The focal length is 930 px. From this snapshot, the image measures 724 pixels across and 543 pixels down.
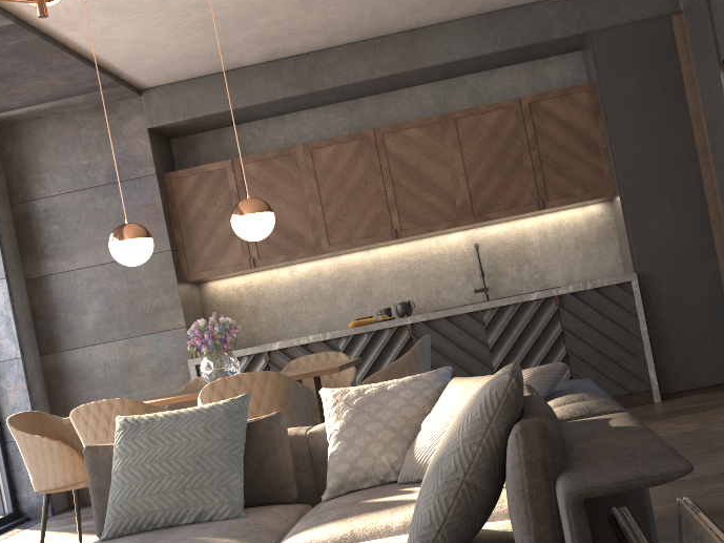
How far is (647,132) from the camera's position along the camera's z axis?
6.71m

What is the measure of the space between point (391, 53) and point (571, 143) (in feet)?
4.94

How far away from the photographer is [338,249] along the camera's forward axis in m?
7.18

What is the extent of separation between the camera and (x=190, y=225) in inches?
290

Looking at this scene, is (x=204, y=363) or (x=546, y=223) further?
(x=546, y=223)

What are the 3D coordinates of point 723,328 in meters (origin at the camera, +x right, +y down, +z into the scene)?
(2.62, 0.41, 6.59)

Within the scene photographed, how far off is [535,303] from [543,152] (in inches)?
45.4

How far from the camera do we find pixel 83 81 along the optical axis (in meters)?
6.70

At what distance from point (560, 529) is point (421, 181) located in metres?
5.45

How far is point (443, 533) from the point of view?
1.95 metres

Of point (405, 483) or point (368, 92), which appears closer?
point (405, 483)

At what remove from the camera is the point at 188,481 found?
321 cm

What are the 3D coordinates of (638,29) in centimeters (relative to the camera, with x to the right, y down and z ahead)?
(201, -176, 675)

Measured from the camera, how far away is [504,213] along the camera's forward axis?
7.00m

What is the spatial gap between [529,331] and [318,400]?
2.12 m

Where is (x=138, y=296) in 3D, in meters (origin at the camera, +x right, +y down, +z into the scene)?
(-1.72, 0.20, 7.25)

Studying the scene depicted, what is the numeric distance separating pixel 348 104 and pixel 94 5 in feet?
8.16

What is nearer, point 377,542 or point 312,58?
point 377,542

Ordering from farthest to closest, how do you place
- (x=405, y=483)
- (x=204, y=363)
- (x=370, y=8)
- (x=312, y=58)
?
(x=312, y=58)
(x=370, y=8)
(x=204, y=363)
(x=405, y=483)

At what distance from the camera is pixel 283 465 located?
3389 millimetres

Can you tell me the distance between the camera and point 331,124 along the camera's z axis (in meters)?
7.58

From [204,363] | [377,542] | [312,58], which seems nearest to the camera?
[377,542]

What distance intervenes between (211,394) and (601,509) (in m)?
2.23
